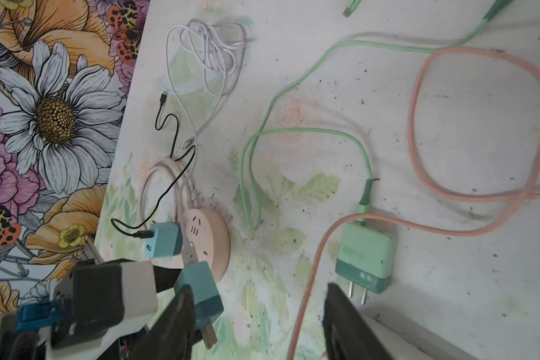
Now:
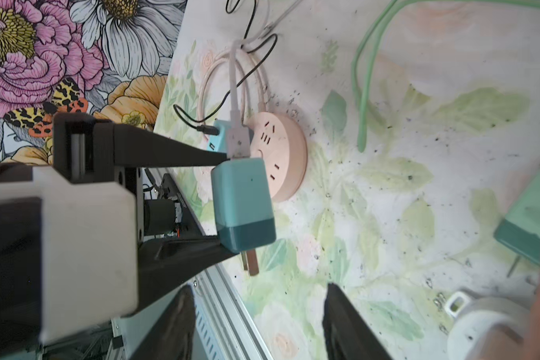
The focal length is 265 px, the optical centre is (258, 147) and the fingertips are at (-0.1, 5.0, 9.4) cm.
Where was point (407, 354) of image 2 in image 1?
out of view
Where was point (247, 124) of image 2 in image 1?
[180, 220]
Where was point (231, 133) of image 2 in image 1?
[163, 233]
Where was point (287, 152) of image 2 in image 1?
[211, 239]
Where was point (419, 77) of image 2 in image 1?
[286, 170]
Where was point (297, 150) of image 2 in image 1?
[220, 236]
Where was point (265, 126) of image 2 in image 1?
[193, 221]
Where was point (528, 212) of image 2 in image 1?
[344, 250]
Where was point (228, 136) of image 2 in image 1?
[161, 236]
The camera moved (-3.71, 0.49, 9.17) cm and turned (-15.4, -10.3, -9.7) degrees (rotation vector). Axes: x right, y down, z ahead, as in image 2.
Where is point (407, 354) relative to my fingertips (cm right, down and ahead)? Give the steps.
In image 1: out of view, so can't triangulate
Estimated depth ≈ 20.3 cm
Right of the camera ≈ 11.5 cm
Down from the camera ≈ 14.8 cm
From the fingertips = (right, down, depth) - fingertips = (11.5, 14.8, 20.3) - (-0.1, 5.0, 9.4) = (11.6, 9.8, 10.9) cm
If I closed now, would that point be between the fingertips? no
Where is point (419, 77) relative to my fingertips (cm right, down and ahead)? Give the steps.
In image 1: (286, 170)
Lens distortion: small
Without the rotation = (286, 170) rotated by (15.4, 10.3, 9.7) degrees = (338, 107)
Disparity in x = 338 - 419 = -81 px
Pixels from centre = 338 - 258 = 80 px
Depth = (focal length × move right - pixels from centre × move ahead) / disparity = (265 × (-3.71) - 80 × 9.17) / (-81) = (-983.15 - 733.6) / (-81) = -1716.75 / (-81) = 21.2 cm
Right of the camera ≈ 12.9 cm
Down from the camera ≈ -5.3 cm
From the fingertips = (right, down, depth) - fingertips = (12.9, -5.3, 21.2) - (-0.1, 5.0, 9.4) = (13.0, -10.3, 11.8) cm
If I closed now, would that point be between the fingertips? no
